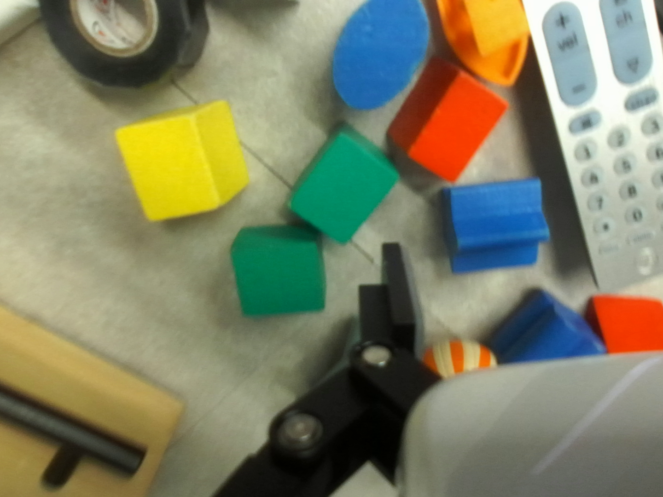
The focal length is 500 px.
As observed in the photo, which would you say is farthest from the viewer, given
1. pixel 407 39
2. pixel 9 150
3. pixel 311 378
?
pixel 311 378

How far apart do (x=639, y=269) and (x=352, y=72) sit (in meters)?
0.160

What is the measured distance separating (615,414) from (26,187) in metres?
0.265

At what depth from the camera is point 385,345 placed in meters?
0.112

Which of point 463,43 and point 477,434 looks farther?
point 463,43

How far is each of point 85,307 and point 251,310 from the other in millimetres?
99

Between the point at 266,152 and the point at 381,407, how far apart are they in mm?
164

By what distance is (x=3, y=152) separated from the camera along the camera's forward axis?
244 mm

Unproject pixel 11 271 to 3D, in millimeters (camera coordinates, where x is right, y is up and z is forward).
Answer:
(-164, -12, 268)

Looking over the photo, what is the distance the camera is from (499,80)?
19.5cm

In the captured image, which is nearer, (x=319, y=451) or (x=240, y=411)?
(x=319, y=451)

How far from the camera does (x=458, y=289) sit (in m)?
0.262

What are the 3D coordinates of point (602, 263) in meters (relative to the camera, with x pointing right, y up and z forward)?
(0.127, -0.007, 0.223)

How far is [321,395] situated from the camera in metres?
0.108

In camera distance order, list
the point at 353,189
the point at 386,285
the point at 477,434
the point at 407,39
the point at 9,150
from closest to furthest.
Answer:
the point at 477,434 → the point at 386,285 → the point at 407,39 → the point at 353,189 → the point at 9,150

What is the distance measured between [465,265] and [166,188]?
5.32 inches

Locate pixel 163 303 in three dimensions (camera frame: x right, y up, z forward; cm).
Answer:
(-8.9, -2.9, 27.2)

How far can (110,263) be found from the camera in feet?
0.866

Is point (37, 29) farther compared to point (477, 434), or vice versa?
point (37, 29)

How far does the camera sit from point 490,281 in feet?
0.851

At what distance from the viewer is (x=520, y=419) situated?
0.235 ft

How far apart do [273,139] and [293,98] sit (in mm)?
21

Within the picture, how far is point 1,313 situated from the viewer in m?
0.270
